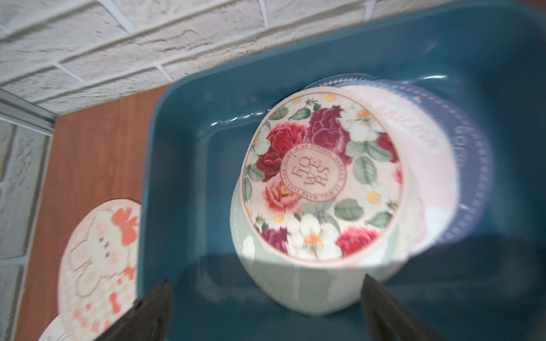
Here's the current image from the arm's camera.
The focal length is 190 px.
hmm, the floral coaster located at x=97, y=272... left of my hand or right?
Left
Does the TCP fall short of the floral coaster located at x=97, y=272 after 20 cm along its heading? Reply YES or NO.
NO
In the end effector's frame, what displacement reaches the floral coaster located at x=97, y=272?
23.9 cm left, 14.6 cm down and 11.8 cm forward
